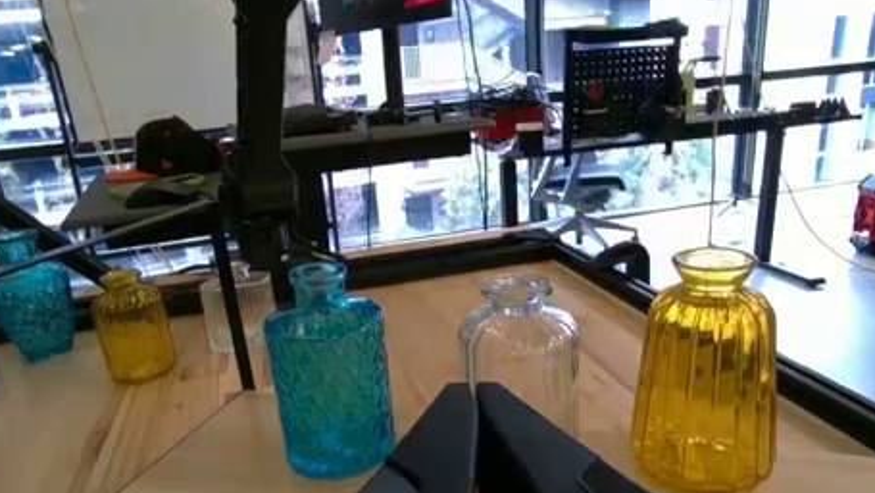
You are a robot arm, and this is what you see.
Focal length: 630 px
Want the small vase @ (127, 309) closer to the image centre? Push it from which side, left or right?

left

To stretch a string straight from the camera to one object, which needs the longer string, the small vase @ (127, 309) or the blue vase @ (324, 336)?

the small vase

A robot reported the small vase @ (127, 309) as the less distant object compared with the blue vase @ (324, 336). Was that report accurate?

no

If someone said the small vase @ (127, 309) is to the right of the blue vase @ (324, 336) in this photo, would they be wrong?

yes

